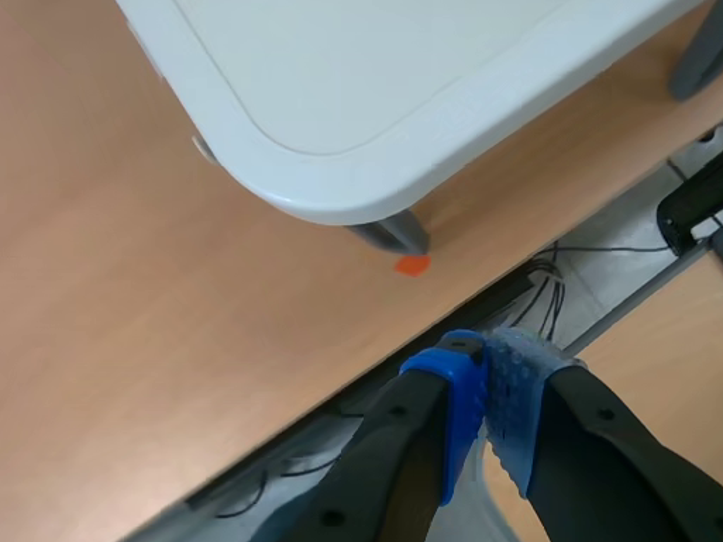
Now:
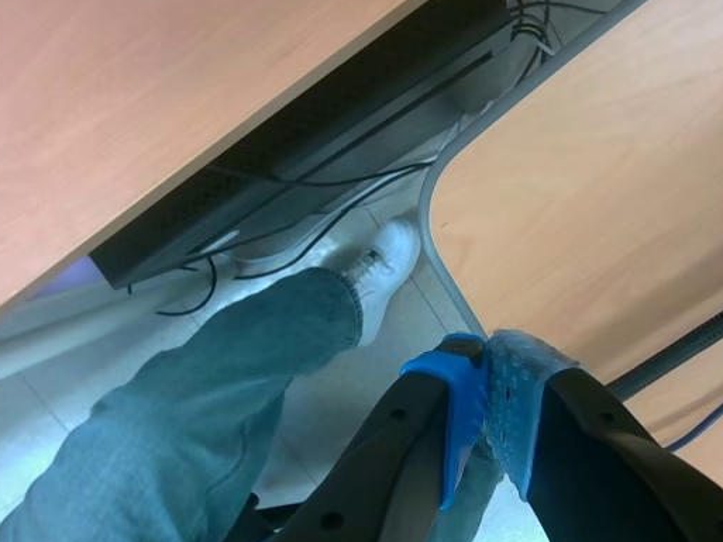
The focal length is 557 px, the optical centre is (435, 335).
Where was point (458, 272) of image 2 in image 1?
[509, 512]
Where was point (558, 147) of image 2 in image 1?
hidden
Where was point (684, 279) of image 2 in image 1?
hidden
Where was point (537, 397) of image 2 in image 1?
on the gripper
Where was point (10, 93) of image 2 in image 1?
[154, 376]
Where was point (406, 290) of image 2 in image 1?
hidden
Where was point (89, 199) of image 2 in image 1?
[203, 454]
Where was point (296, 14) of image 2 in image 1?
[375, 317]
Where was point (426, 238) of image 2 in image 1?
[481, 484]
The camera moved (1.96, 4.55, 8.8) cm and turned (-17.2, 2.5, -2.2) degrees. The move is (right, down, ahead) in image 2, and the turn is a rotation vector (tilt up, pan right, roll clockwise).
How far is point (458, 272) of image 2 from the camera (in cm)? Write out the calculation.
In image 1: (509, 512)
Lens distortion: small
Corrected for the turn = (509, 512) rotated by (17.2, -2.5, 2.2) degrees = (478, 341)
Disparity in y = 341 - 272 = 69 px
Pixels from centre = 341 - 335 = 6 px
Depth = (focal length × move down - pixels from centre × move ahead) / disparity = (557 × 4.55 - 6 × 8.8) / 69 = (2534.35 - 52.8) / 69 = 2481.55 / 69 = 36.0 cm
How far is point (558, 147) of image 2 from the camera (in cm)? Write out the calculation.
In image 1: hidden, so can't triangulate
Depth by eye ≈ 32.3 cm
